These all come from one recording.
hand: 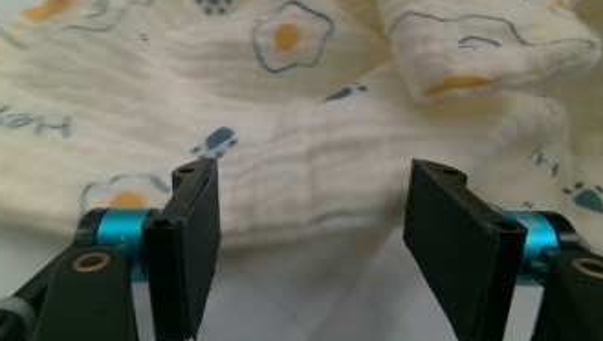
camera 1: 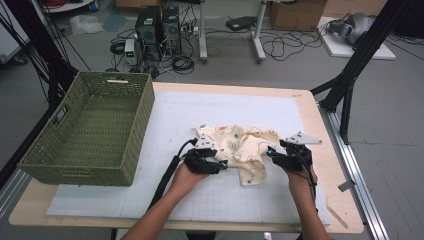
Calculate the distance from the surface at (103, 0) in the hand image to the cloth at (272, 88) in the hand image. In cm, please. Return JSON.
{"answer_cm": 7.3}
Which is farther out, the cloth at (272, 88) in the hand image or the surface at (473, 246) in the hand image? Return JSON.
{"answer": "cloth at (272, 88) in the hand image"}
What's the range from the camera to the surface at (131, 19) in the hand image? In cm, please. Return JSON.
{"answer_cm": 14.6}
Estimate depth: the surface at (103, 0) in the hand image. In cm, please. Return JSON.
{"answer_cm": 14.5}
